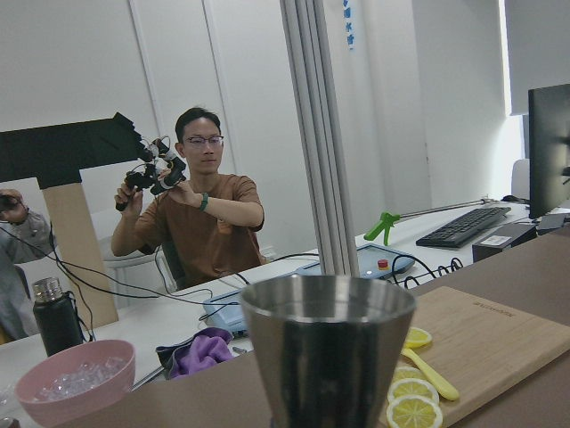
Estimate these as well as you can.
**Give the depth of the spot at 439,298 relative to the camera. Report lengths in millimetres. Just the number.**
728

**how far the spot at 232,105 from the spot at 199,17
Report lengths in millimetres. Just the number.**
545

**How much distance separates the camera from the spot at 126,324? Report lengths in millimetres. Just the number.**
1127

